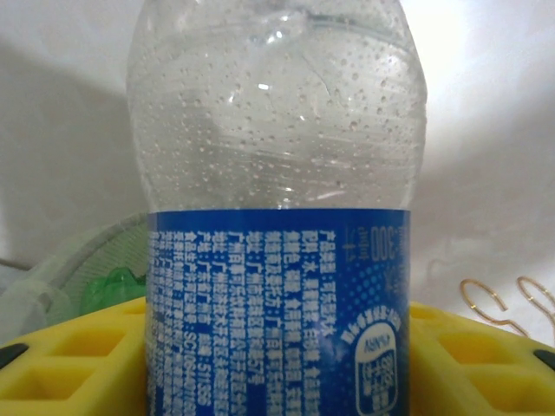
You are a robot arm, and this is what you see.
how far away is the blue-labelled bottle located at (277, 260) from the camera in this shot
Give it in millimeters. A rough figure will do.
Approximately 54 millimeters.
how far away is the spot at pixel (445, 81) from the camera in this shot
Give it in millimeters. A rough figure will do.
Around 295 millimeters.
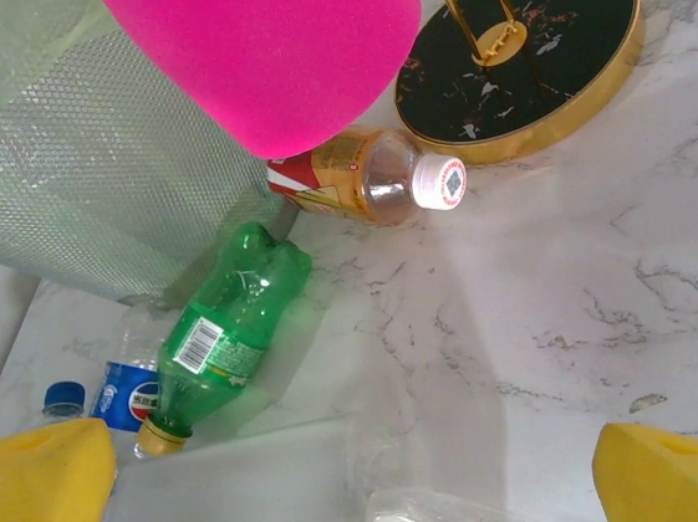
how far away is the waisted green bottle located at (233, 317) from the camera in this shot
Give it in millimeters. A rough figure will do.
Approximately 303 millimeters.
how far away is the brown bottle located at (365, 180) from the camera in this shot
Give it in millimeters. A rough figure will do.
Around 280 millimeters.
